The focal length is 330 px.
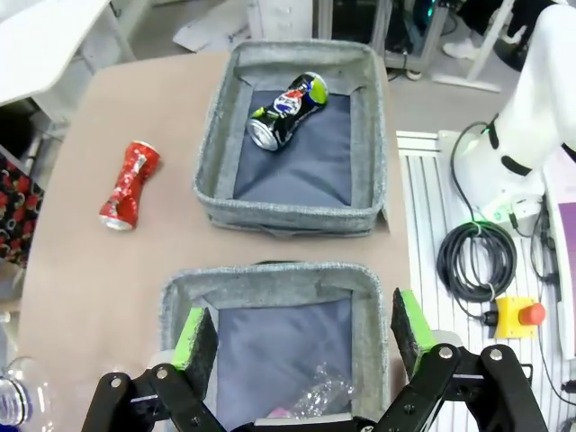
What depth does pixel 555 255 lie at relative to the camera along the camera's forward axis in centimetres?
52.2

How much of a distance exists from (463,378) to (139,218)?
45.0cm

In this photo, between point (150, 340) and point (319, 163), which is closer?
point (150, 340)

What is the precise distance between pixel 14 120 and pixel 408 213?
224.6 cm

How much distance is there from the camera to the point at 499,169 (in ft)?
1.501

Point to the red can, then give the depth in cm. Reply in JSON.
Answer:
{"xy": [130, 184], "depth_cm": 41.5}

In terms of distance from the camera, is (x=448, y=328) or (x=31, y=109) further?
(x=31, y=109)

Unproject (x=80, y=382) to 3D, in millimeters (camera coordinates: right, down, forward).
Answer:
(-293, 228, 355)

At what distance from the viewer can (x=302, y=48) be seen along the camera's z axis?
1.513ft

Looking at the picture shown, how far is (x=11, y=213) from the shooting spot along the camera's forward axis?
2.503ft

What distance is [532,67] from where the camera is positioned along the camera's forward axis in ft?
1.063

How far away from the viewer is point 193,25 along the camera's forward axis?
1774 mm

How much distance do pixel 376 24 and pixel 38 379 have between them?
1780 mm

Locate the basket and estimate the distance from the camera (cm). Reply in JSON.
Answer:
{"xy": [288, 215], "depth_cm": 35.9}

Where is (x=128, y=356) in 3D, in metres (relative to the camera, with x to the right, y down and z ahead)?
(-0.212, 0.180, 0.371)

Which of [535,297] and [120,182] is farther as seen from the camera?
[535,297]

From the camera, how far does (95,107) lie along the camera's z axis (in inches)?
20.94

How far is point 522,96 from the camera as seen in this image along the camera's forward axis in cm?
36.1

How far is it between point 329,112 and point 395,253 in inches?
9.45
